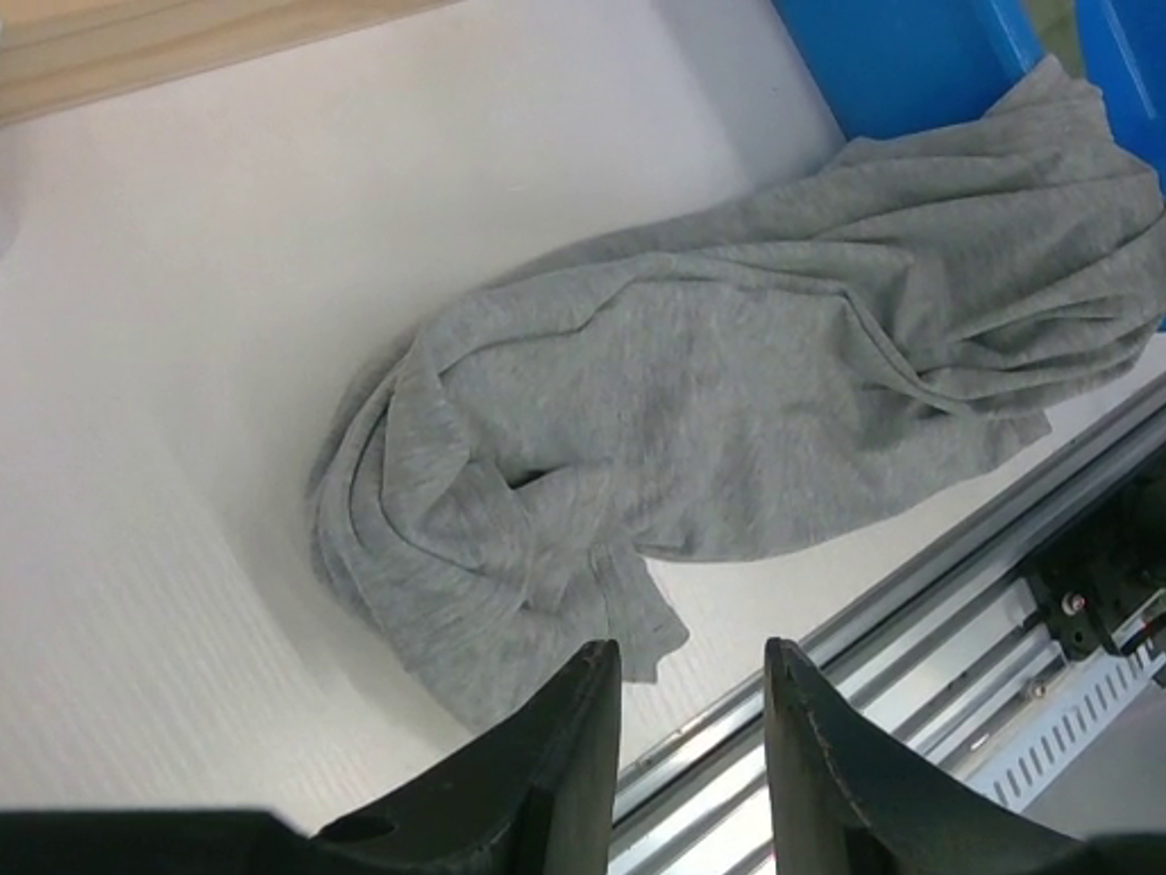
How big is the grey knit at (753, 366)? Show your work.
True span ≈ 33.0 cm
Endpoints: (359, 610), (1113, 144)
Span in pixels = √((1113 - 359)² + (610 - 144)²) = 886 px
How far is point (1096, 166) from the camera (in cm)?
34.3
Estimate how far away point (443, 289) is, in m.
0.353
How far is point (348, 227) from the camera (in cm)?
33.6
